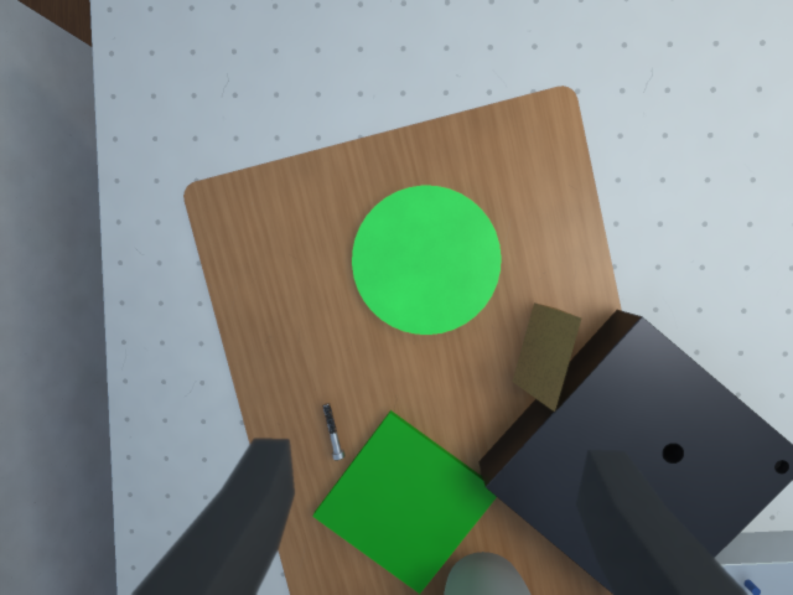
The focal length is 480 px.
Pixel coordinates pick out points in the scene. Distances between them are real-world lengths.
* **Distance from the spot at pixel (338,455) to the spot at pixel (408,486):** 5.4 centimeters
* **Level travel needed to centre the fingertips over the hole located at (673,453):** 16.5 centimeters
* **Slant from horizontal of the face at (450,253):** 0°
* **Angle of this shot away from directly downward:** 6°
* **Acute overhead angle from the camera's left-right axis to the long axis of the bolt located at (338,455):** 77°
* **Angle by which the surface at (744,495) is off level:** 0°
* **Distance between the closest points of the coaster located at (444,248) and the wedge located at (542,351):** 2.9 centimeters
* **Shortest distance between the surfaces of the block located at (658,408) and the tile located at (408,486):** 0.5 centimeters
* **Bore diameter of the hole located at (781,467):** 0.9 centimeters
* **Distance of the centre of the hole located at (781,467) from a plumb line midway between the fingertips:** 22.8 centimeters
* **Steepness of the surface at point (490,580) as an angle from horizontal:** 88°
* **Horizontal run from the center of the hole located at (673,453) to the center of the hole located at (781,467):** 6.5 centimeters
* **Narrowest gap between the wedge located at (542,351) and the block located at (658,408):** 0.6 centimeters
